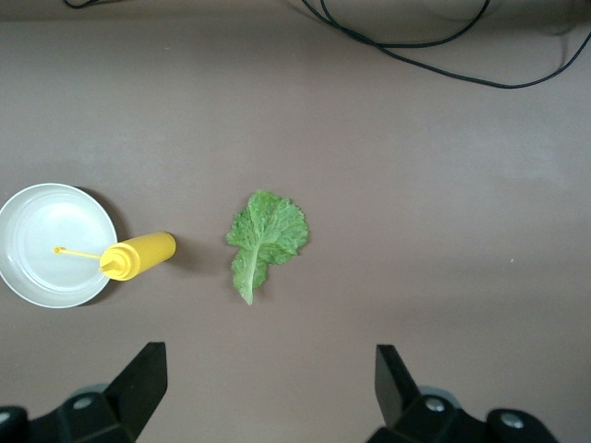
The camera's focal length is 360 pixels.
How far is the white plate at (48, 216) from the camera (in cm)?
57.7
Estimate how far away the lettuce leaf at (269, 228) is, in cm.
57.0
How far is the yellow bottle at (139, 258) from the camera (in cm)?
45.3
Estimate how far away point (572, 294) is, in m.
0.575
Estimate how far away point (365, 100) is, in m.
0.558
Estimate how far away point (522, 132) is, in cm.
55.8
